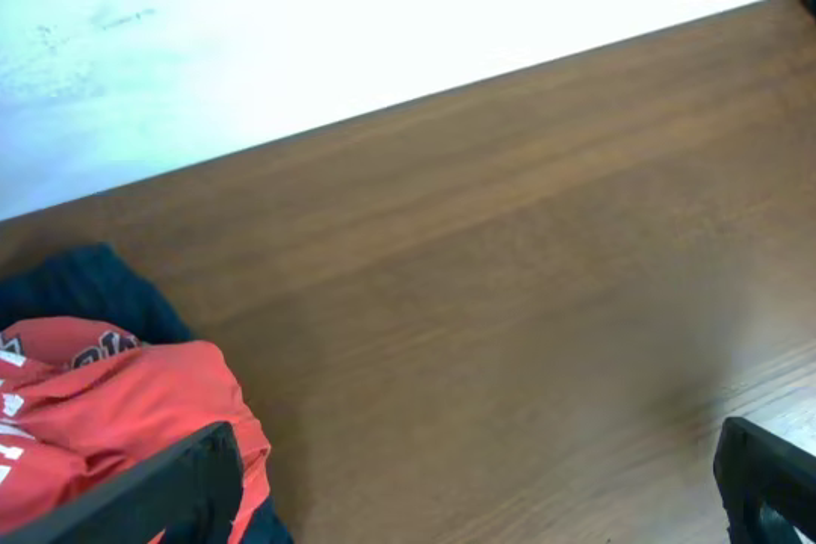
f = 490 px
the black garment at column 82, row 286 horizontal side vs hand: Left
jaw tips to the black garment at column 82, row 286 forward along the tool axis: 10.0 inches
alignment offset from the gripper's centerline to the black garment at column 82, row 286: 11.9 inches left / 3.9 inches down
